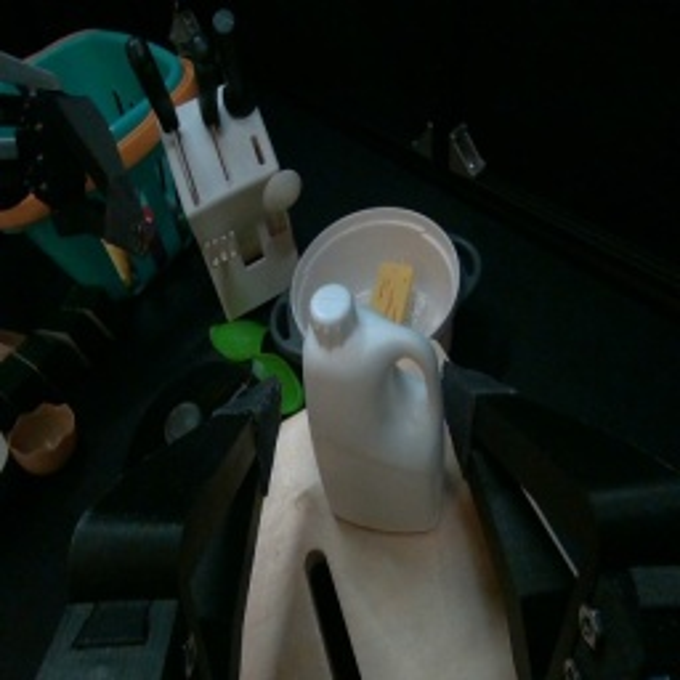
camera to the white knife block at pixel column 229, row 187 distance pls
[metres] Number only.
0.269
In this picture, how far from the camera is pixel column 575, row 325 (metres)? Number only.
0.278
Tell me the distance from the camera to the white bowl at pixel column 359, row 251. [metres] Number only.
0.305
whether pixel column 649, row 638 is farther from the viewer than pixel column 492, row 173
nope
